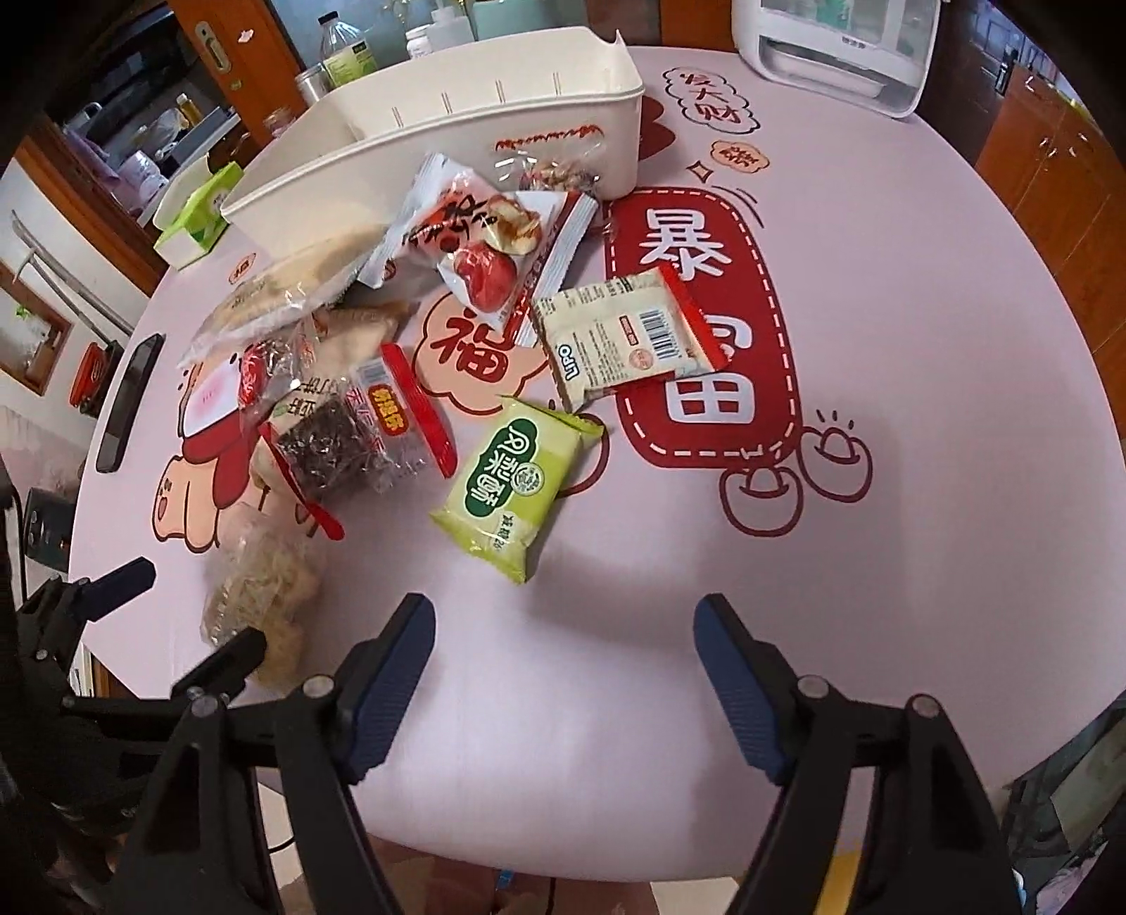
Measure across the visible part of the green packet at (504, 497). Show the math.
Physical size: about 6.7 cm
Endpoints: (474, 554), (550, 410)
Apparent size = sqrt((550 - 474)^2 + (554 - 410)^2) = 163 px
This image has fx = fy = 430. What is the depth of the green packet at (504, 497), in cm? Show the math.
Distance = focal length * physical size / apparent size = 430 * 6.7 / 163 = 17.7 cm
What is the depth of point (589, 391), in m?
0.184
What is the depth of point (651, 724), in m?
0.150
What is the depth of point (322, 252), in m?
0.197
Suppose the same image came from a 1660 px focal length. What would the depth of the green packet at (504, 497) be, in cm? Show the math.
Distance = focal length * physical size / apparent size = 1660 * 6.7 / 163 = 68.2 cm
